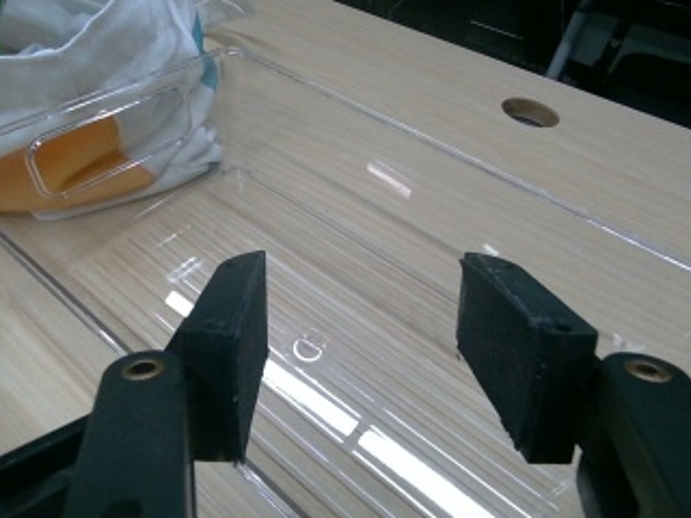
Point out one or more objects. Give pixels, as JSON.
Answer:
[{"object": "clear bin", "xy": [620, 253]}]

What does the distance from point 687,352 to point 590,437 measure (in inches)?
8.79

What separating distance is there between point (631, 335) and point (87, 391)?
0.263m

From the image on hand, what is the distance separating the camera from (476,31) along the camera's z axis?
1.997 m

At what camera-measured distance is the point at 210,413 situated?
7.3 cm

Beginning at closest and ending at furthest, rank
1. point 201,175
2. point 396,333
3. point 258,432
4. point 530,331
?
point 530,331
point 258,432
point 396,333
point 201,175

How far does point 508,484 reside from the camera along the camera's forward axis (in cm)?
18.7

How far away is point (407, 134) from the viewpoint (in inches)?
14.20

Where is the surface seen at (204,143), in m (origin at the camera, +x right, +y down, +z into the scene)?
(-0.087, -0.071, 0.285)

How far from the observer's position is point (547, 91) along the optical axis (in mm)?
446

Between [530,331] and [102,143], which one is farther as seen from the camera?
[102,143]

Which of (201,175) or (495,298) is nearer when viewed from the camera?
(495,298)

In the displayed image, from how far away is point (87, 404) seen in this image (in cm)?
18.6

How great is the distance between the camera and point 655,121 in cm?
42.8

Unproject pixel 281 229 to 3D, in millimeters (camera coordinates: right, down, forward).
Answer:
(-37, -17, 271)

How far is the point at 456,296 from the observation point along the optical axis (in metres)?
0.253

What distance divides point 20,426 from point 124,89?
152 mm

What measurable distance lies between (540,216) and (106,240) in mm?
264
